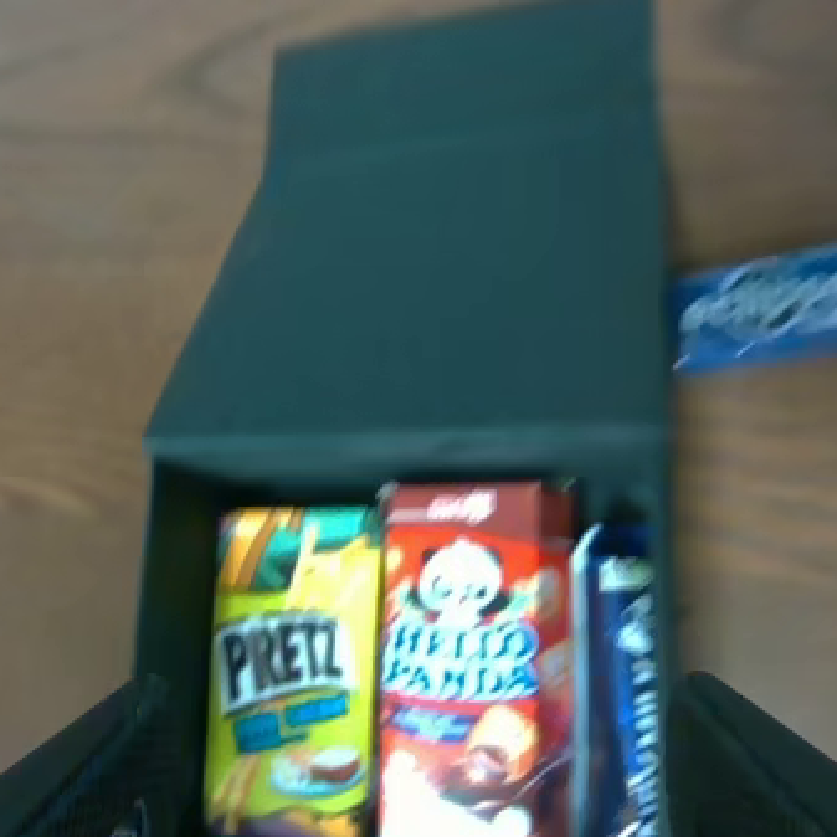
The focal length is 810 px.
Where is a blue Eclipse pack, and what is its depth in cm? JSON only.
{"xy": [786, 306], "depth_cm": 31.1}
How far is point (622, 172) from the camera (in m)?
0.351
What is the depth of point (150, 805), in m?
0.088
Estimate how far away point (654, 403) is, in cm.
26.8
